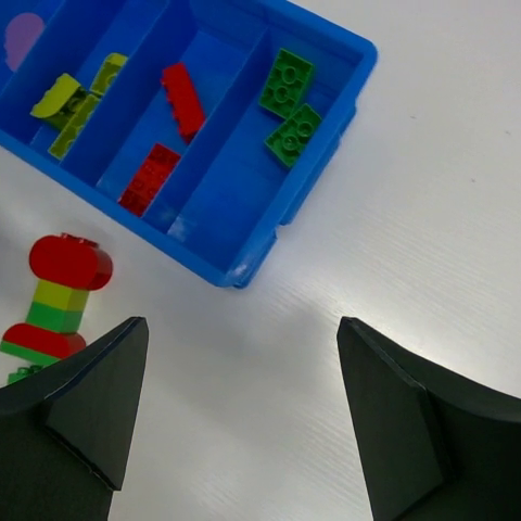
If you swept your eyes down from the top edge of the picture, which of the green lego @ <291, 75> or the green brick @ <58, 320> would you come to first?
the green lego
If the photo were rotated 180 degrees, which side of the green lego @ <291, 75> would the green brick @ <58, 320> be on, right or left?
right
Would the right arm have the shorter reach to the green brick @ <58, 320>, if arms stood at the photo's left and right edges?
no
